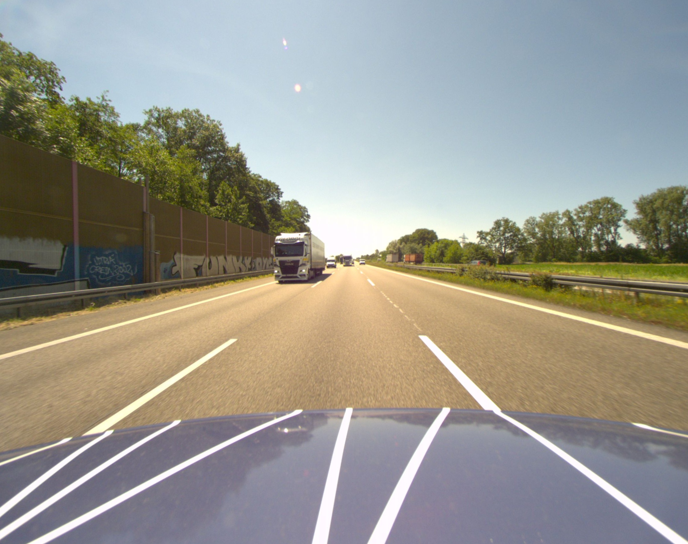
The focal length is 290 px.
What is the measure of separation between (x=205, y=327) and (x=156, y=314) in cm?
360

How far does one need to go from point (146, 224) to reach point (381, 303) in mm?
13790

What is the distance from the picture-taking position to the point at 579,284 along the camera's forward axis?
31.8ft

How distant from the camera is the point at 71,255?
39.5ft

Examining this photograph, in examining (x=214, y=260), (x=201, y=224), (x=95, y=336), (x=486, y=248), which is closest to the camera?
(x=95, y=336)

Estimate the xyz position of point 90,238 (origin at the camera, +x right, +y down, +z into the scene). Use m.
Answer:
(-11.13, -1.47, 12.85)

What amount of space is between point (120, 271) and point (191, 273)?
9179mm

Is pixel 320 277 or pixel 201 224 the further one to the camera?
pixel 320 277

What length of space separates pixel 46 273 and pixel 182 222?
39.2 ft

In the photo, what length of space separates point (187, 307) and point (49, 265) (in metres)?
5.28

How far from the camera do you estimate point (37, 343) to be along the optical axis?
22.2ft

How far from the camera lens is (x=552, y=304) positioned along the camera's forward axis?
30.7ft

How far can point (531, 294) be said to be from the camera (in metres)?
10.8

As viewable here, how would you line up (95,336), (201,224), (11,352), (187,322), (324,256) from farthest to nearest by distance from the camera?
(324,256), (201,224), (187,322), (95,336), (11,352)

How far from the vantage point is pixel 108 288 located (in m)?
13.8

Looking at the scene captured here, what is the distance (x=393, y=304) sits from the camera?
10359mm

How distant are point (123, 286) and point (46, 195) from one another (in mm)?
5190

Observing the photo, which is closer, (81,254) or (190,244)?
(81,254)

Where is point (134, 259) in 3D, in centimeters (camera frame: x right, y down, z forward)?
(-1108, -67, 1545)

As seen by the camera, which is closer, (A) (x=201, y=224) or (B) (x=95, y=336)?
(B) (x=95, y=336)

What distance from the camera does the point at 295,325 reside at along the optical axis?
7.60 meters

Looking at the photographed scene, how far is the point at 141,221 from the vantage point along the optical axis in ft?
52.0

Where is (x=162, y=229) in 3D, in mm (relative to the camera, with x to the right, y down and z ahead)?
(-12455, -2918, 19975)
